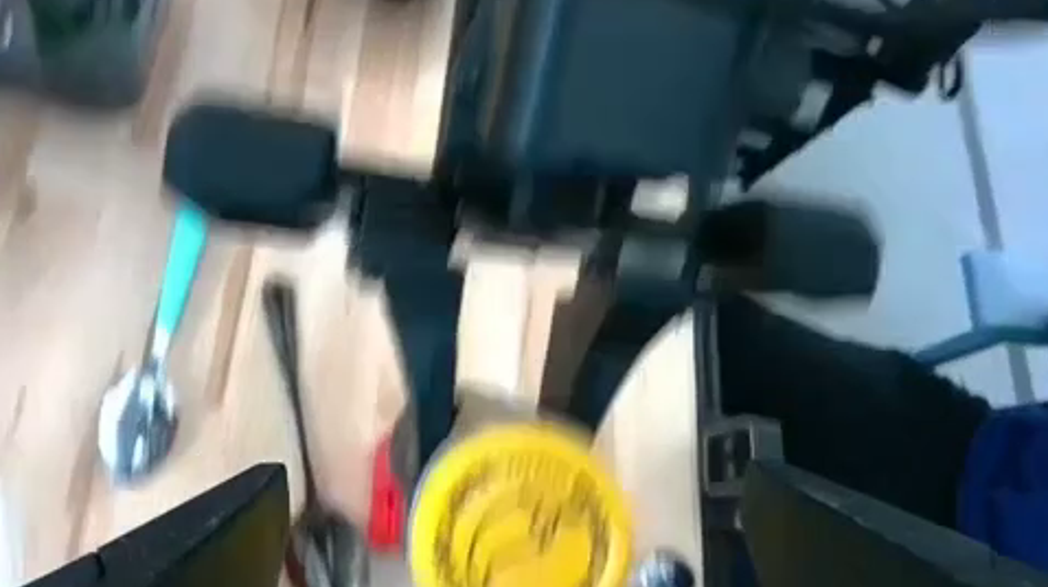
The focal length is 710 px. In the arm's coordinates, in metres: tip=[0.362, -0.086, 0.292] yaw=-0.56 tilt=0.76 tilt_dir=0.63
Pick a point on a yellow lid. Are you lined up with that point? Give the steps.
Yellow lid: at (522, 515)
Going straight down, the gripper lands at: (438, 521)
Error right in the image ≈ 0.018 m
Error up in the image ≈ 0.002 m
Image right, in the arm's axes = (cos(yaw), sin(yaw)) = (cos(-0.56), sin(-0.56)) = (0.847, -0.531)
Image up, in the arm's axes = (-sin(yaw), cos(yaw)) = (0.531, 0.847)
Move = error right · image right + error up · image up = 0.018 · (0.847, -0.531) + 0.002 · (0.531, 0.847) = (0.016, -0.008) m
Target = tip + move = (0.362, -0.086) + (0.016, -0.008) = (0.378, -0.094) m
Length of the move = √(0.016² + (-0.008)²) = 0.018 m
Lined up (within 0.02 m)? 0.018 < 0.02, so yes
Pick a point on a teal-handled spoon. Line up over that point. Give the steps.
Teal-handled spoon: at (137, 421)
Going straight down, the gripper lands at: (438, 521)
Error right in the image ≈ -0.085 m
Error up in the image ≈ 0.079 m
Image right, in the arm's axes = (cos(yaw), sin(yaw)) = (cos(-0.56), sin(-0.56)) = (0.847, -0.531)
Image up, in the arm's axes = (-sin(yaw), cos(yaw)) = (0.531, 0.847)
Move = error right · image right + error up · image up = -0.085 · (0.847, -0.531) + 0.079 · (0.531, 0.847) = (-0.030, 0.112) m
Target = tip + move = (0.362, -0.086) + (-0.030, 0.112) = (0.332, 0.026) m
Length of the move = √((-0.030)² + 0.112²) = 0.116 m
Already lined up (within 0.02 m)? 0.116 ≥ 0.02, so no
